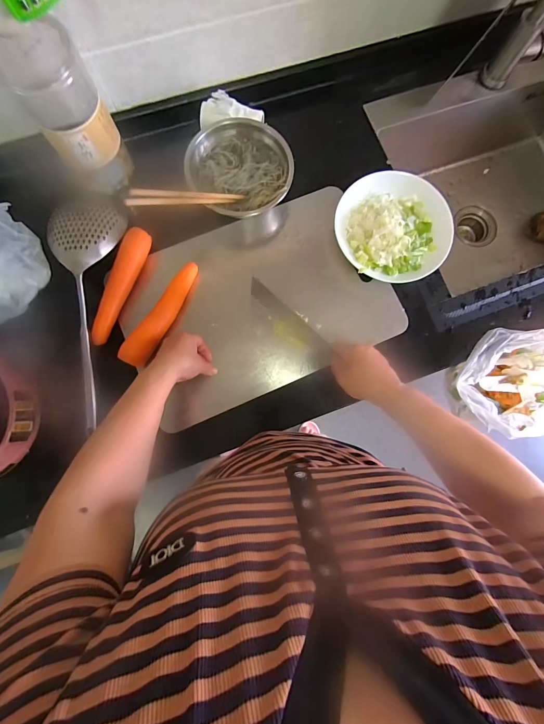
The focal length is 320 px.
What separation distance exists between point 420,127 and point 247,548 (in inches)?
35.71

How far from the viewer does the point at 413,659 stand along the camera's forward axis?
147 millimetres

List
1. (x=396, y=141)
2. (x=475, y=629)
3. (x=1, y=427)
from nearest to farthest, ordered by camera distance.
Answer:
(x=475, y=629) < (x=1, y=427) < (x=396, y=141)

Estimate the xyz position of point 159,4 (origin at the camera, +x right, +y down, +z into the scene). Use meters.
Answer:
(-0.150, -0.479, 0.427)

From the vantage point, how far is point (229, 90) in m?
0.555

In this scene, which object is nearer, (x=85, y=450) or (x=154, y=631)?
(x=154, y=631)

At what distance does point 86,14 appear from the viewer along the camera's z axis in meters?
0.401

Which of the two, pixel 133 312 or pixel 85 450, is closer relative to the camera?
pixel 85 450

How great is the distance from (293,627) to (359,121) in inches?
28.75

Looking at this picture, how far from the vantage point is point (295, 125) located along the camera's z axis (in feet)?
1.963

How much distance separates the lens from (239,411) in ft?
3.219

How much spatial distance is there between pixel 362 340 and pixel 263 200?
0.936 feet

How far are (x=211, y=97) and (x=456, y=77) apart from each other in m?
0.478

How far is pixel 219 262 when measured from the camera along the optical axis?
55.0 centimetres

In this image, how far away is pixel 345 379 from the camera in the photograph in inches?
17.02

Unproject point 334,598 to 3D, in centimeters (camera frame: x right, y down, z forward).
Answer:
(3.5, 13.2, 17.8)

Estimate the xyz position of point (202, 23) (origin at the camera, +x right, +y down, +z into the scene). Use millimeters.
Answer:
(-101, -492, 462)

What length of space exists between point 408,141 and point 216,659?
94.6 centimetres

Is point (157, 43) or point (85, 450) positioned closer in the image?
point (85, 450)

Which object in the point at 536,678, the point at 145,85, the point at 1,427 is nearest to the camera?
the point at 536,678

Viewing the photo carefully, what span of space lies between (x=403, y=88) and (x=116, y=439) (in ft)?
2.479

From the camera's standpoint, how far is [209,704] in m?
0.134

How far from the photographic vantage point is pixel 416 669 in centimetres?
14.4
